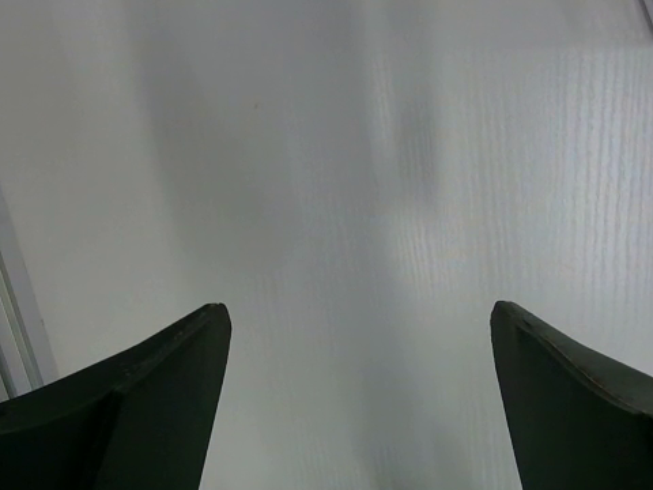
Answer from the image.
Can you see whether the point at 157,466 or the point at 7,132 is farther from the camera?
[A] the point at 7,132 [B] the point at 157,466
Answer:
[A] the point at 7,132
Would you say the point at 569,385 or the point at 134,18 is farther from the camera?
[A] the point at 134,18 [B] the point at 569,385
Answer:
[A] the point at 134,18
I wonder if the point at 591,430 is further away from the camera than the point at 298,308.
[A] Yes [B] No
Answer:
[B] No
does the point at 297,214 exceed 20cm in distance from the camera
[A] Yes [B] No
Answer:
[A] Yes
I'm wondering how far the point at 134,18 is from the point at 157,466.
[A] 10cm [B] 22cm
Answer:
[B] 22cm
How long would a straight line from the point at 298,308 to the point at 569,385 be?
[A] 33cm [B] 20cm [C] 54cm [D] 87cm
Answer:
[B] 20cm
